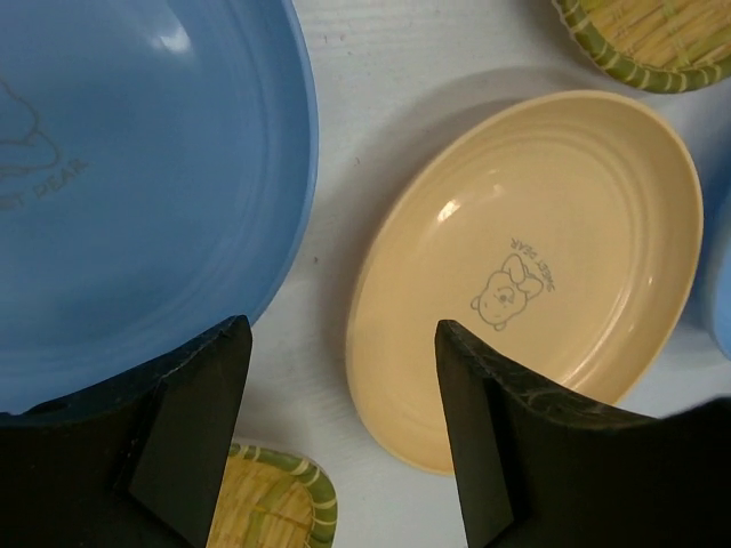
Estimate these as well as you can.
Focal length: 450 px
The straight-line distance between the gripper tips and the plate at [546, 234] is 5.4in.
